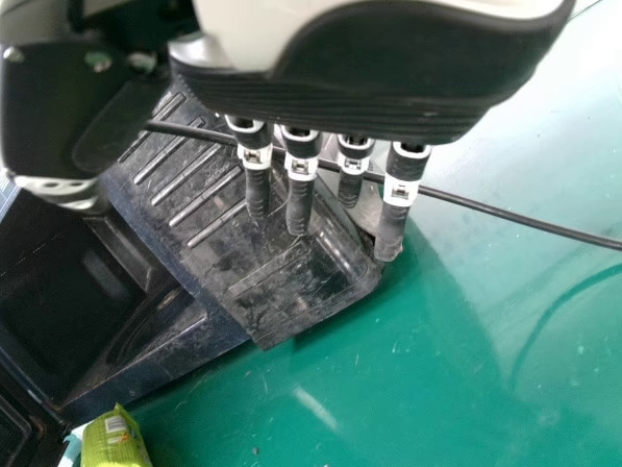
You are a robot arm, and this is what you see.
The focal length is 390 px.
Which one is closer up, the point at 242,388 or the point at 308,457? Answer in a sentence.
Measured from the camera, the closer of the point at 242,388 and the point at 308,457 is the point at 308,457.
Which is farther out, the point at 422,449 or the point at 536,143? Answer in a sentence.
Of the point at 422,449 and the point at 536,143, the camera is farther from the point at 536,143.
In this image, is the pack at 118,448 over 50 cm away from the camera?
No
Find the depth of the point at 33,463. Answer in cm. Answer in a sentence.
The picture puts the point at 33,463 at a depth of 31.1 cm.
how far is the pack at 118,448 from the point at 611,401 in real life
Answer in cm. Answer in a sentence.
Going straight from the point at 611,401 to the pack at 118,448 covers 26.7 cm.
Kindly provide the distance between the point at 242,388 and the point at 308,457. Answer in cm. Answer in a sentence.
A string stretched from the point at 242,388 to the point at 308,457 would measure 11.1 cm.
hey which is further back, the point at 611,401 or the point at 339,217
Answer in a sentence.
Between the point at 339,217 and the point at 611,401, the one that lies farther from the camera is the point at 339,217.
